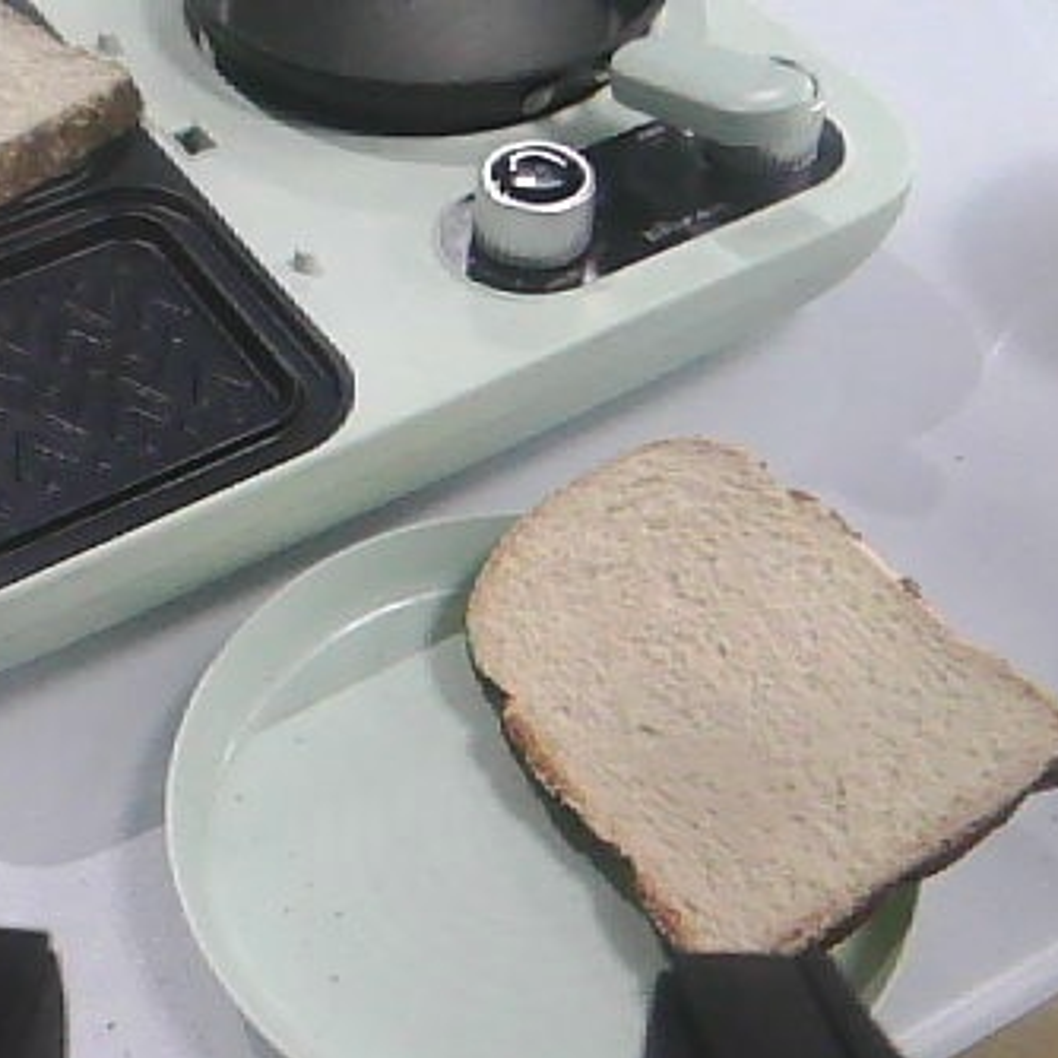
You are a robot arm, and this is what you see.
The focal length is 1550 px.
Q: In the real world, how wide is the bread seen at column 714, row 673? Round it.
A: 13 centimeters
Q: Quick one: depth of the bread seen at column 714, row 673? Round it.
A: 39 centimeters
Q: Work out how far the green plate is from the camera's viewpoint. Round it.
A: 39 centimeters
